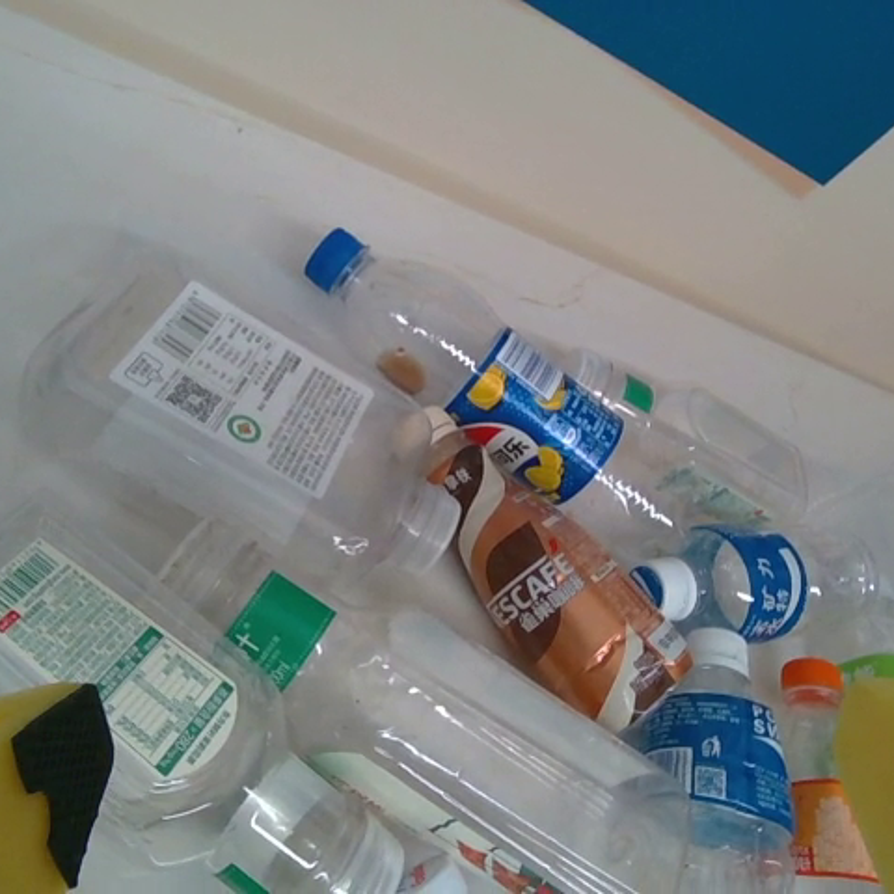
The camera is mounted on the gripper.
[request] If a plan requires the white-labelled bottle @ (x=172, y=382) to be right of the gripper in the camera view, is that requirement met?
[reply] no
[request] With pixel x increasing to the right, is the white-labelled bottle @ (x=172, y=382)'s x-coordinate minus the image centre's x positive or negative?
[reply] negative
